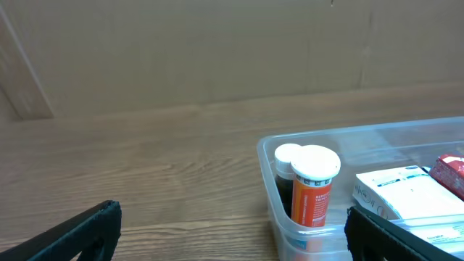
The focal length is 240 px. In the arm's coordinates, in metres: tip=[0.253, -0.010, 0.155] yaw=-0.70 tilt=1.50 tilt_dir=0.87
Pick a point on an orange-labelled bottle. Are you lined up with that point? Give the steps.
Orange-labelled bottle: at (313, 185)
Spot straight below the gripper: below the picture
Error right in the picture ~ 0.053 m
Error up in the picture ~ 0.053 m
Picture right, in the arm's axes = (cos(yaw), sin(yaw)) = (cos(-0.70), sin(-0.70)) = (0.765, -0.644)
Picture up, in the arm's axes = (-sin(yaw), cos(yaw)) = (0.644, 0.765)
Move = error right * picture right + error up * picture up = 0.053 * (0.765, -0.644) + 0.053 * (0.644, 0.765) = (0.075, 0.006) m
New position = tip + move = (0.253, -0.010) + (0.075, 0.006) = (0.328, -0.004) m
Distance to move = sqrt(0.075**2 + 0.006**2) = 0.075 m
Lined up (within 0.02 m)? 0.075 >= 0.02, so no
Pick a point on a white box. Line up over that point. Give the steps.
White box: at (399, 190)
Spot straight below the gripper: below the picture
Error right in the picture ~ 0.178 m
Error up in the picture ~ 0.126 m
Picture right, in the arm's axes = (cos(yaw), sin(yaw)) = (cos(-0.70), sin(-0.70)) = (0.765, -0.644)
Picture up, in the arm's axes = (-sin(yaw), cos(yaw)) = (0.644, 0.765)
Move = error right * picture right + error up * picture up = 0.178 * (0.765, -0.644) + 0.126 * (0.644, 0.765) = (0.217, -0.018) m
New position = tip + move = (0.253, -0.010) + (0.217, -0.018) = (0.470, -0.028) m
Distance to move = sqrt(0.217**2 + (-0.018)**2) = 0.218 m
Lined up before the move (within 0.02 m)? 0.218 >= 0.02, so no
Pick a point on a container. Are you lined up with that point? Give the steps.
Container: at (270, 182)
Spot straight below the gripper: below the picture
Error right in the picture ~ 0.029 m
Error up in the picture ~ 0.091 m
Picture right, in the arm's axes = (cos(yaw), sin(yaw)) = (cos(-0.70), sin(-0.70)) = (0.765, -0.644)
Picture up, in the arm's axes = (-sin(yaw), cos(yaw)) = (0.644, 0.765)
Move = error right * picture right + error up * picture up = 0.029 * (0.765, -0.644) + 0.091 * (0.644, 0.765) = (0.081, 0.051) m
New position = tip + move = (0.253, -0.010) + (0.081, 0.051) = (0.334, 0.041) m
Distance to move = sqrt(0.081**2 + 0.051**2) = 0.096 m
Lined up (within 0.02 m)? 0.096 >= 0.02, so no
